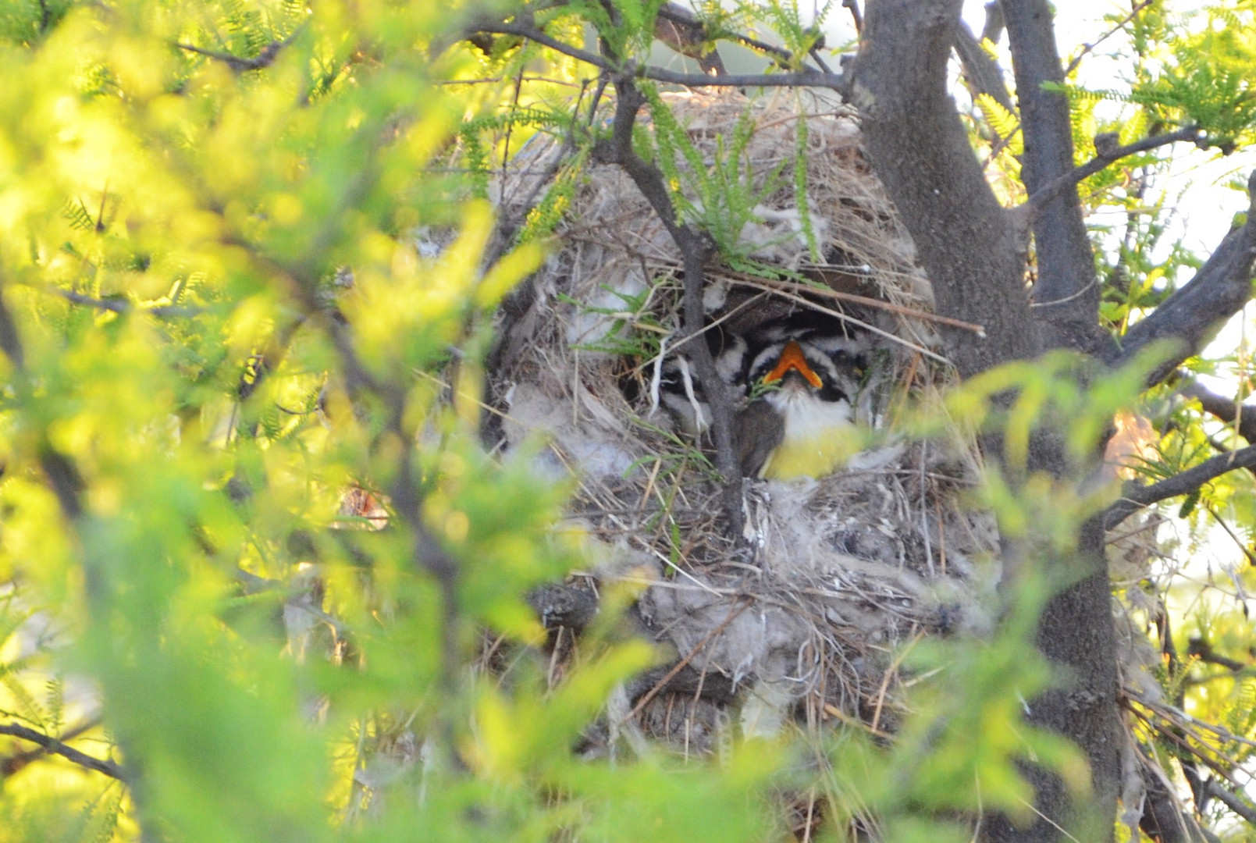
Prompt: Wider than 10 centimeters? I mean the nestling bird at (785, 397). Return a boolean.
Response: False

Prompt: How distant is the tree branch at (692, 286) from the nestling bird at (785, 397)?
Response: 14.3 centimeters.

